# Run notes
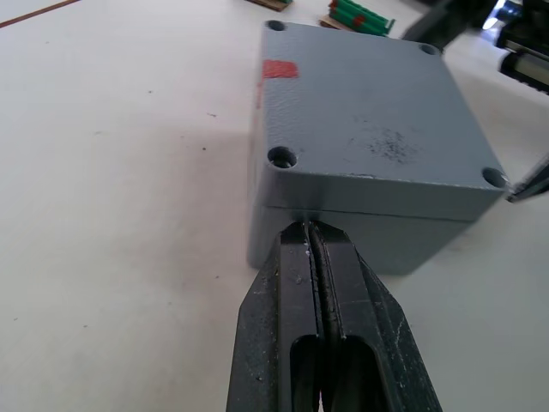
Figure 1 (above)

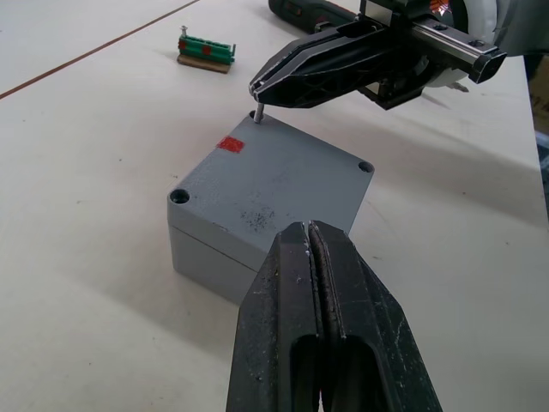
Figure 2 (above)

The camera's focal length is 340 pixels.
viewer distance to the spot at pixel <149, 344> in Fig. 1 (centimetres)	10.7
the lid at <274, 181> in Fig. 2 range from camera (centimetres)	15.0
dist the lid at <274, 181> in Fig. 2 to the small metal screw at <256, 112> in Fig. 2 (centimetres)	4.3
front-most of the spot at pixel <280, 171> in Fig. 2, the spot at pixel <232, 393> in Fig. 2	spot at pixel <232, 393> in Fig. 2
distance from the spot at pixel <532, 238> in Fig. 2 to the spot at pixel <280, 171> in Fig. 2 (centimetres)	21.5
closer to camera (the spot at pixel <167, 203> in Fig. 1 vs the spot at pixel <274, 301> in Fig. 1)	spot at pixel <274, 301> in Fig. 1
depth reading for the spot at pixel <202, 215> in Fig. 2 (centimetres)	13.2
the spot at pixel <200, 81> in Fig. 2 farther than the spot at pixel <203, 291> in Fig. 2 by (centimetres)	11.1
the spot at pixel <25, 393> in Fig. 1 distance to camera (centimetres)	9.5
